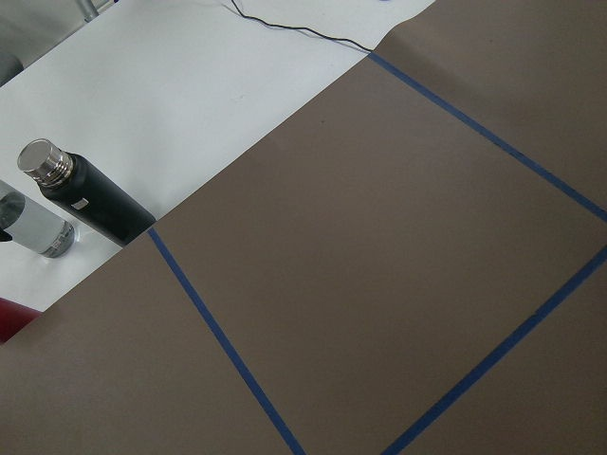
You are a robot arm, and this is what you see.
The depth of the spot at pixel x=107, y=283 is 577mm.
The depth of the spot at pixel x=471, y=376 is 431mm.
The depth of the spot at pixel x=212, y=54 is 880mm.
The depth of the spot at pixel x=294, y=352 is 483mm.
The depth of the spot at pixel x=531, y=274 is 460mm.
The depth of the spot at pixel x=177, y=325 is 529mm.
